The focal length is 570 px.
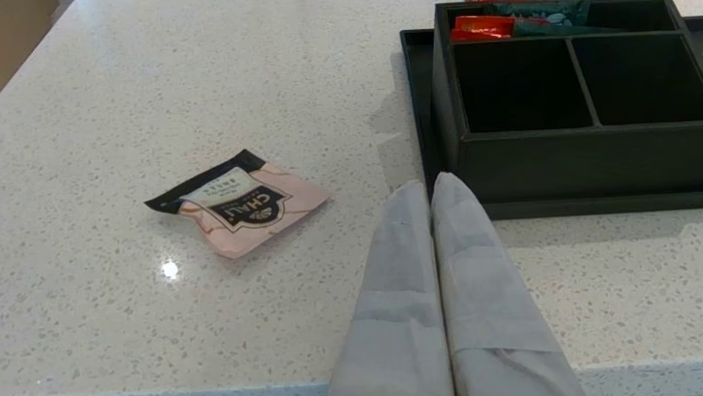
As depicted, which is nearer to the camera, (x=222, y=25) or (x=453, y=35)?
(x=453, y=35)

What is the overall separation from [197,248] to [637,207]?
11.07 inches

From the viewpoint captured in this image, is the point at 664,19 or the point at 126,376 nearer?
the point at 126,376

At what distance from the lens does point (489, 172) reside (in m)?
0.34

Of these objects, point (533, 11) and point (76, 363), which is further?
point (533, 11)

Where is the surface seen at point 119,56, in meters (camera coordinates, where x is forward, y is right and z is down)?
(0.550, -0.217, -0.132)

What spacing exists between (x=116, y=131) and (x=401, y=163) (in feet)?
0.75

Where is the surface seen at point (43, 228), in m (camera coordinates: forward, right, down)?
(0.385, -0.204, 0.020)

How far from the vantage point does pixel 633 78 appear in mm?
371

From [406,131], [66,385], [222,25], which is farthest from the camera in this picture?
[222,25]

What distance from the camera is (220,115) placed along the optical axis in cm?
47.0

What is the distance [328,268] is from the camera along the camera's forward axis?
345 millimetres

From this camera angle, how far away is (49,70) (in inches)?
21.16

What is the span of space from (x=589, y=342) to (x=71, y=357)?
0.915ft

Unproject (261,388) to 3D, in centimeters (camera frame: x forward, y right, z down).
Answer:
(29.1, -4.6, 9.8)

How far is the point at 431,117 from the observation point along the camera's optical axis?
0.43 metres

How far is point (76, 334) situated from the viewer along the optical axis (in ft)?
1.05

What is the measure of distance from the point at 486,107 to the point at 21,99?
0.39m

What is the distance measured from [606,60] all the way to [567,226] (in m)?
0.11

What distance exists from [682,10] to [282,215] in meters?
0.49

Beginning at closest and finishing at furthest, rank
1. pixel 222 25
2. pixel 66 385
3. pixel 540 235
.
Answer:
pixel 66 385 < pixel 540 235 < pixel 222 25

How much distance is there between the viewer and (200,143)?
1.460 feet

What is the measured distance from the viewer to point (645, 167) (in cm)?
33.9
